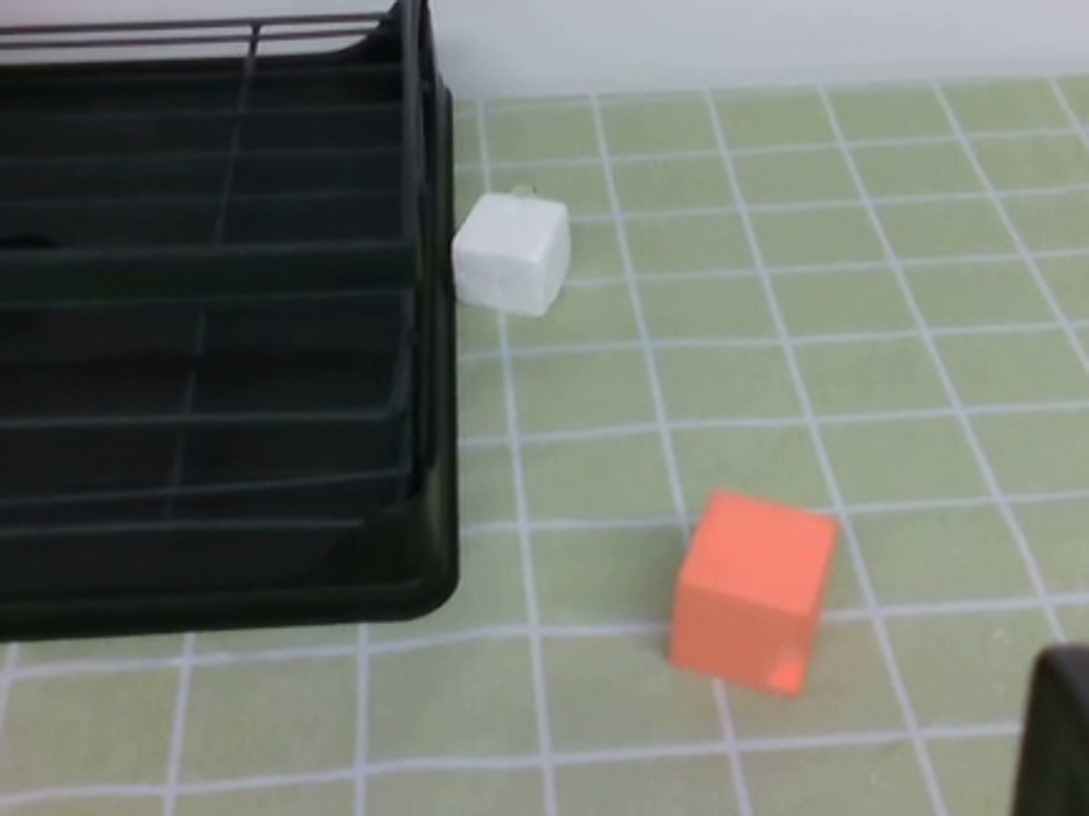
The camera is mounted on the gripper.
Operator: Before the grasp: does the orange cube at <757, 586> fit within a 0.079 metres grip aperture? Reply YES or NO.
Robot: YES
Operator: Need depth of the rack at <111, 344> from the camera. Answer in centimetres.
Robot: 47.7 centimetres
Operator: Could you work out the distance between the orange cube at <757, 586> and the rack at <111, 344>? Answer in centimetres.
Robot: 21.9 centimetres
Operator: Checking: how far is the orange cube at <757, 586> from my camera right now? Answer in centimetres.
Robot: 38.5 centimetres
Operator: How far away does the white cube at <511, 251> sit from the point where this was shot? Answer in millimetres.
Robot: 507 millimetres
